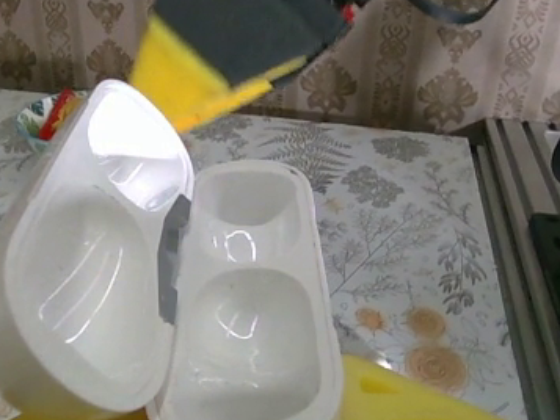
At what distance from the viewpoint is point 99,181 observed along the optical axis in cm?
8.0

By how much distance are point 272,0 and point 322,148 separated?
1.525 feet

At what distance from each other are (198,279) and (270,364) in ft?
0.047

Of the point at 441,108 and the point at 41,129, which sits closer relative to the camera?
the point at 41,129

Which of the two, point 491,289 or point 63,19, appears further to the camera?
point 63,19

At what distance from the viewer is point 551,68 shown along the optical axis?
0.687 meters

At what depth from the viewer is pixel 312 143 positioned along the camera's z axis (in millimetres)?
660

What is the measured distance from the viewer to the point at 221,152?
63.8cm

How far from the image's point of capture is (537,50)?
679 millimetres

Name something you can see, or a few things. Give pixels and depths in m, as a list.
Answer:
- open white charging case (245, 325): 0.074 m

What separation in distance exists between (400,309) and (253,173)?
1.203ft

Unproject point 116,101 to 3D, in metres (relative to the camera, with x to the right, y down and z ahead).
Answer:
(-0.025, -0.017, 0.090)

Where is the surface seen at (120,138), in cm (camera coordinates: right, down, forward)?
(-2.4, -1.1, 8.9)

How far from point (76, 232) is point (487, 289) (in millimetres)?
445

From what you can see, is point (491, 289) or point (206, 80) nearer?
point (206, 80)

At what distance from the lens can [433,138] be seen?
68.1 centimetres

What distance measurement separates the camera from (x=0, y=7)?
0.755 meters

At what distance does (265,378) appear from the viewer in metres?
0.069
